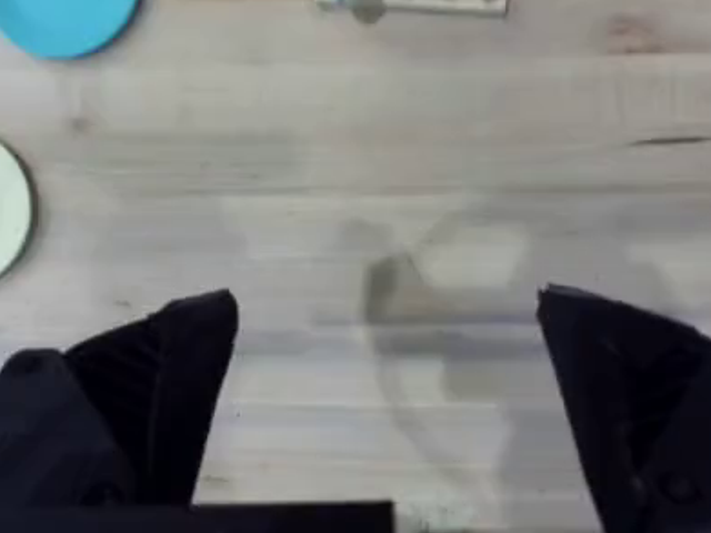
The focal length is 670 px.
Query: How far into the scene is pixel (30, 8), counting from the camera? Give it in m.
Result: I'd estimate 0.471 metres.
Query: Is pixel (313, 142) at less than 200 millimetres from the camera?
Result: no
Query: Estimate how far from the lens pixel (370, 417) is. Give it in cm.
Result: Estimated at 45.8 centimetres.
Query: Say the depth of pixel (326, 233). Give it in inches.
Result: Maybe 18.0 inches.
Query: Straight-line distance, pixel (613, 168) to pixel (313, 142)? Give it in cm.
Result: Estimated: 20.1 centimetres.
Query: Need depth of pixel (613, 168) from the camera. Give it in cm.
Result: I'd estimate 43.2 centimetres.
